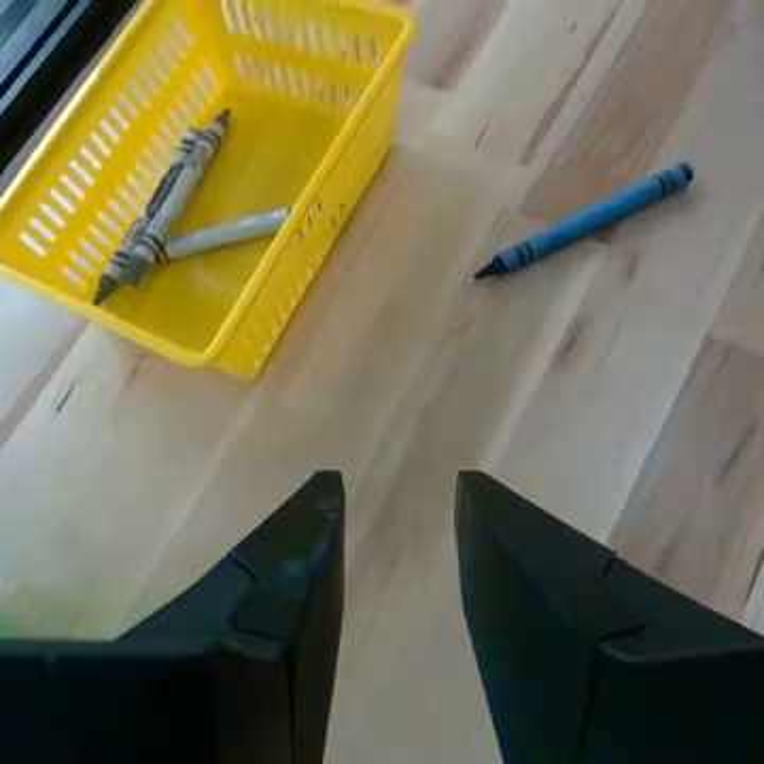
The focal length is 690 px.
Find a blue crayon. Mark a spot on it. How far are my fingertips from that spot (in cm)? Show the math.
Where the fingertips would meet: at (407, 508), depth: about 11.0 cm
Blue crayon: at (582, 219), depth: about 26.2 cm
Ahead = object depth - fingertip depth = 26.2 - 11.0 = 15.2 cm
Right of the fingertips: about 8.1 cm
Down from the fingertips: about -8.3 cm
Straight-line distance = sqrt(ahead^2 + right^2 + down^2) = sqrt(15.2^2 + 8.1^2 + (-8.3)^2) = 19.1 cm
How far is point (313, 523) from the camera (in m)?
0.084
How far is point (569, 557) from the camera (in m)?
0.075
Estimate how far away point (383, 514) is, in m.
0.245
